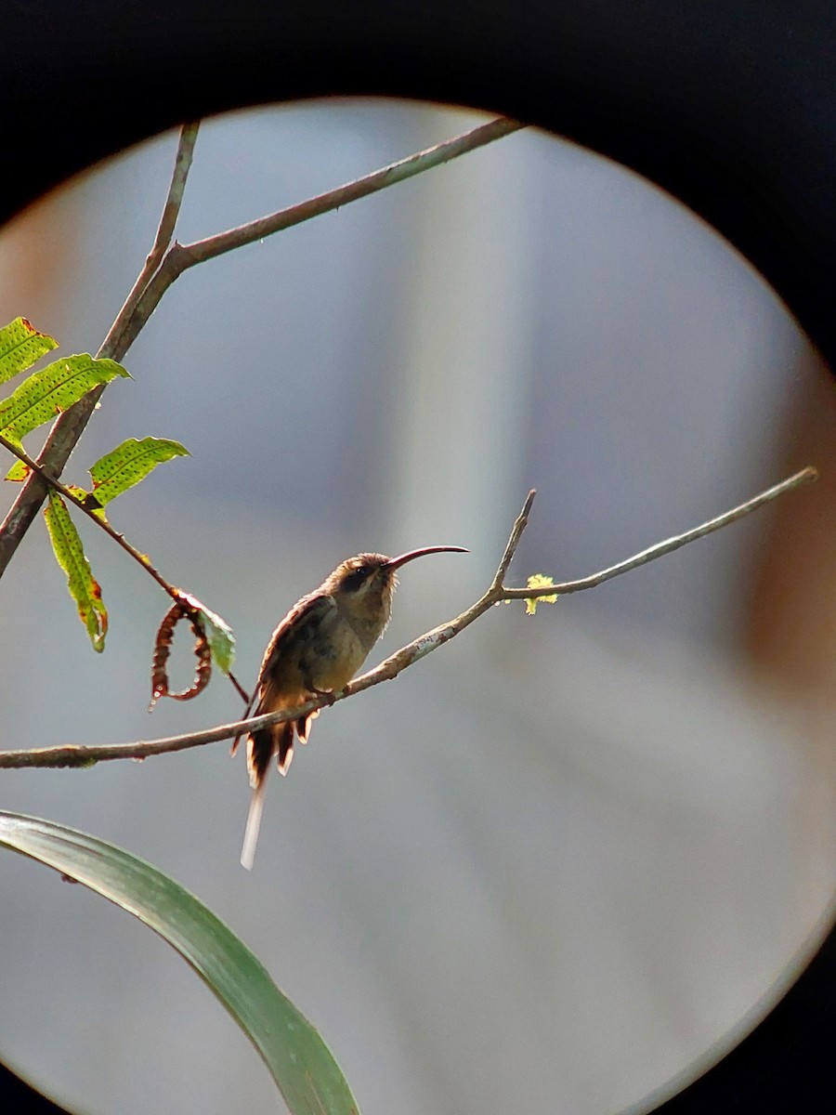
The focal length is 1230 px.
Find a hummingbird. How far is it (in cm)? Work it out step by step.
Location: (317, 660)
Edges: (241, 860), (379, 556)
Span in pixels = √((379 − 241)² + (860 − 556)²) = 334 px
Actual span ≈ 11.5 cm
Depth = focal length × actual span / span in pixels = 1230 × 11.5 / 334 = 42.4 cm
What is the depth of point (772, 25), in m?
0.27
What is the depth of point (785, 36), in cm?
27.3
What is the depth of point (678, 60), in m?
0.28
